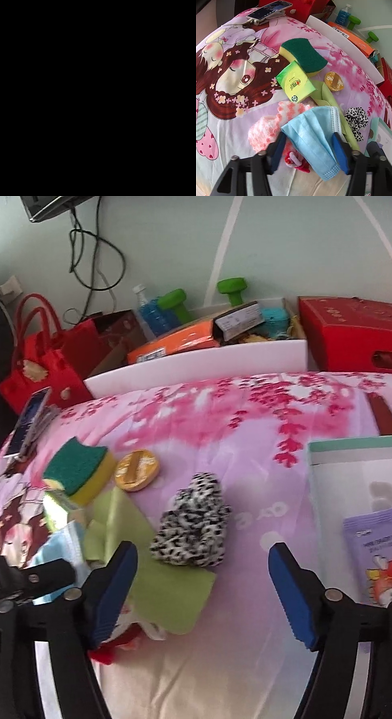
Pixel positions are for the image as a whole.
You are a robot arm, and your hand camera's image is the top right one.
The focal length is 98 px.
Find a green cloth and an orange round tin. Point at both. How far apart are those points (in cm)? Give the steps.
Green cloth: at (328, 101), depth ≈ 17.8 cm
Orange round tin: at (333, 80), depth ≈ 21.0 cm
Difference in the image plane ≈ 5.4 cm
Depth difference = 21.0 - 17.8 = 3.2 cm
Straight-line distance = √(difference in the image plane² + depth difference²) = √(5.4² + 3.2²) = 6.3 cm
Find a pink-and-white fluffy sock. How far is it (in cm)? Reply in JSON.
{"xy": [270, 125], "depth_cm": 11.1}
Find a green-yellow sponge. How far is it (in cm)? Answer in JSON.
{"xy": [303, 55], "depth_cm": 17.7}
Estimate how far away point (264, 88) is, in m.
0.16
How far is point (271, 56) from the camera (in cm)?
18.1
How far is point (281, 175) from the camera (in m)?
0.14
